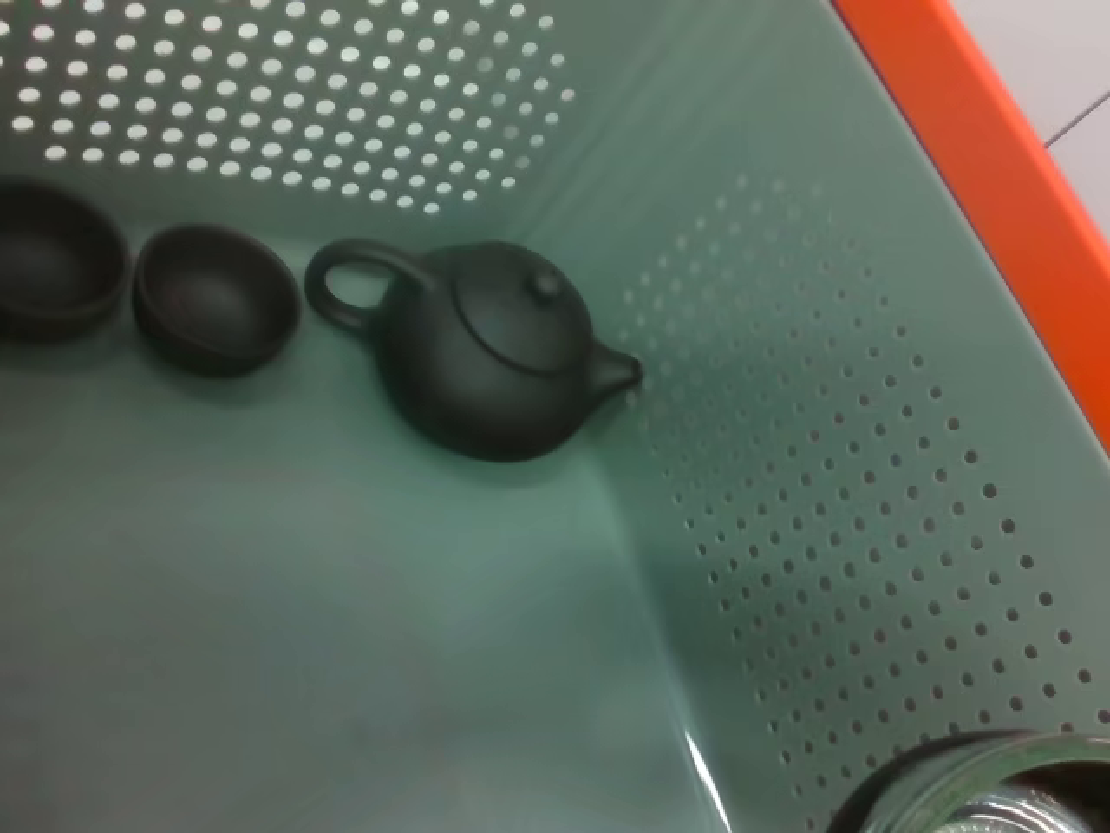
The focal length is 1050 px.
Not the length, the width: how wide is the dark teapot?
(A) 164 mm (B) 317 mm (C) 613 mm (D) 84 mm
(D) 84 mm
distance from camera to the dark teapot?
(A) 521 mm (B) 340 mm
(B) 340 mm
